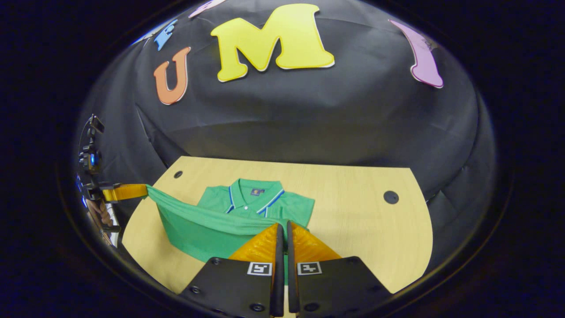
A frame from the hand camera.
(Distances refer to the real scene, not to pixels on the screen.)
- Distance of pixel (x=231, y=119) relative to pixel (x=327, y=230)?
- 47.6 centimetres
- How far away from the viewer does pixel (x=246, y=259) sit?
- 7.3 centimetres
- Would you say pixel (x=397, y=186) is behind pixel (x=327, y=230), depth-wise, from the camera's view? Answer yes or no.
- Yes
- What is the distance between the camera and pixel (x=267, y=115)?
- 40.5 centimetres
